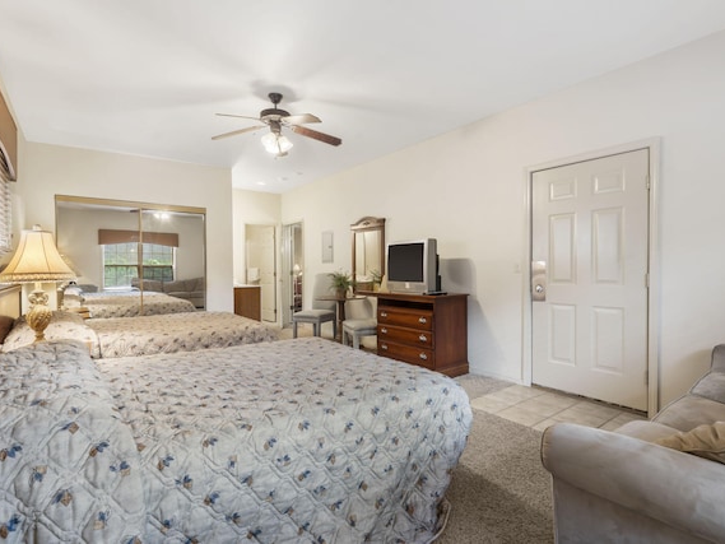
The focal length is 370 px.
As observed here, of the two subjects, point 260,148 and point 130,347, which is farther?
point 260,148

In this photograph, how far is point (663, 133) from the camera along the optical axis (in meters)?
2.73

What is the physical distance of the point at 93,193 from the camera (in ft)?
14.3

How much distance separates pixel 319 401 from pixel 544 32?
8.61ft

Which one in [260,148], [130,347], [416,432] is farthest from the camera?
[260,148]

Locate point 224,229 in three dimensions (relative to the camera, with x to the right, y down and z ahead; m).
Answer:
(-1.97, -0.60, 5.22)

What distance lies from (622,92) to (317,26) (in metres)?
2.36

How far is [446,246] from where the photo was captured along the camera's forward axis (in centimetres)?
425

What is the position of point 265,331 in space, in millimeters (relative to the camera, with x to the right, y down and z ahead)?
(-820, 505, 3099)

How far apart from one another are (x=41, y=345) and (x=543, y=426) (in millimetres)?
2983

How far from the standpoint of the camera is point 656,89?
275 centimetres

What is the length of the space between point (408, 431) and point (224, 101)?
308cm

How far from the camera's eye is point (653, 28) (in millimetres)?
2426

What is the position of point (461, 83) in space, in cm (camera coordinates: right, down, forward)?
(81, -154, 304)

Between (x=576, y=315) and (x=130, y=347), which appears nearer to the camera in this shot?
(x=130, y=347)

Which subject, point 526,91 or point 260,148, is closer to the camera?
point 526,91

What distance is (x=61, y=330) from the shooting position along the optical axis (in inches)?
93.0

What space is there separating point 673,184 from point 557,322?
53.3 inches

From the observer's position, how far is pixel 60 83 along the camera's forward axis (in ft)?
9.45

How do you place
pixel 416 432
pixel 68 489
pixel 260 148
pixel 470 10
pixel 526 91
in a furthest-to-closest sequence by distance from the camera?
pixel 260 148, pixel 526 91, pixel 470 10, pixel 416 432, pixel 68 489

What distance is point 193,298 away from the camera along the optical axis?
4.95 meters

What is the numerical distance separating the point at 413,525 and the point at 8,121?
398cm

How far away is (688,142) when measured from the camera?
2623 mm
